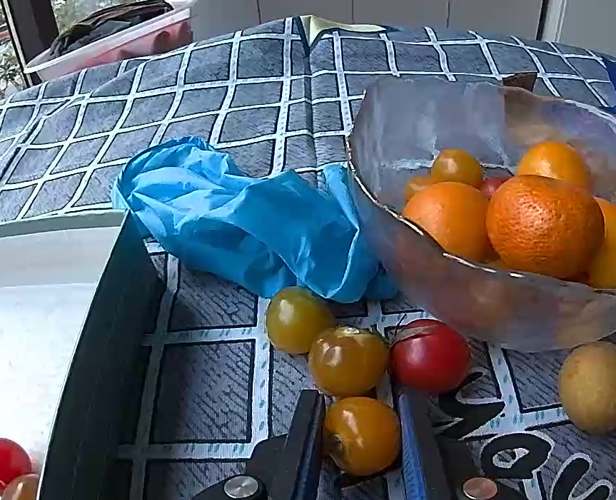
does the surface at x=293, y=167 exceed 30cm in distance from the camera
no
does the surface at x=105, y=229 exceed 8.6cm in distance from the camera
yes
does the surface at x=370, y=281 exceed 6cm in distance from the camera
yes
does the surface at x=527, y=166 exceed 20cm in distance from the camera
no
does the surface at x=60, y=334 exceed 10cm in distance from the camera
yes
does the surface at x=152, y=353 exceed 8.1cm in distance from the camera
yes
